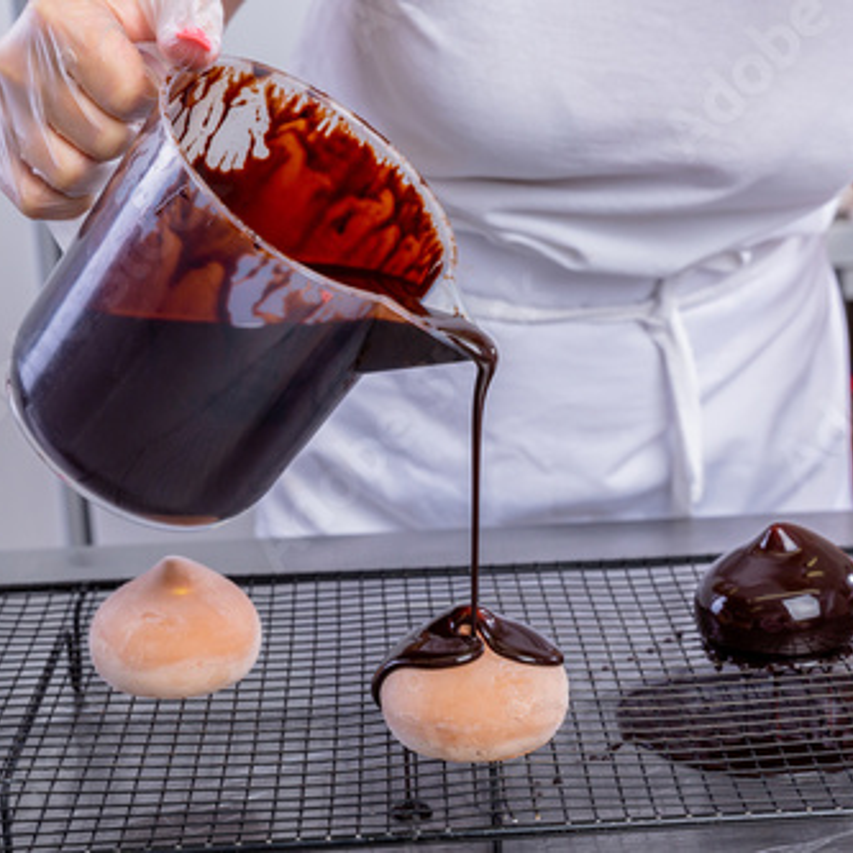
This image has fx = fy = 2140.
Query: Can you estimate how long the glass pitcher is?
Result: Probably 16 centimeters.
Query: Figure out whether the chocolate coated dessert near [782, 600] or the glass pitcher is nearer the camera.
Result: Should be the glass pitcher.
